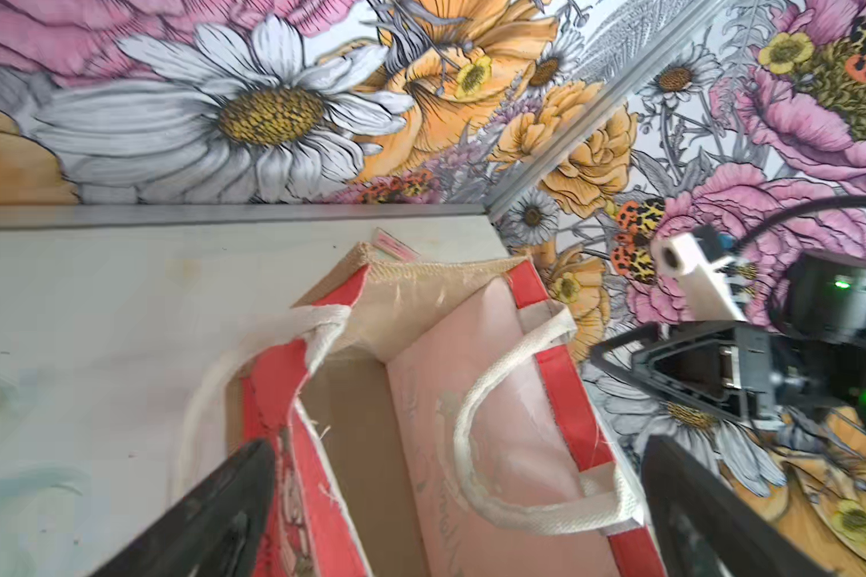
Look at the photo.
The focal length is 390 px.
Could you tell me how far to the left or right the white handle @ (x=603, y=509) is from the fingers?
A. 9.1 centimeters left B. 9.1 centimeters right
B
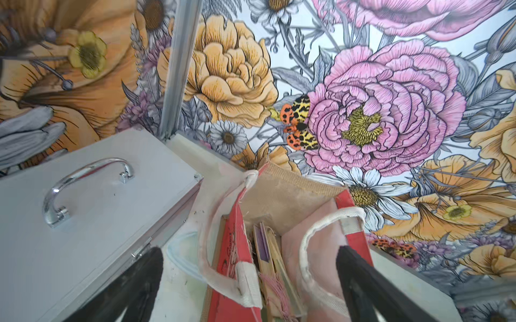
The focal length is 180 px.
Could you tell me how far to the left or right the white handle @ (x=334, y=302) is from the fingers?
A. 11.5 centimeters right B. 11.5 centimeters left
A
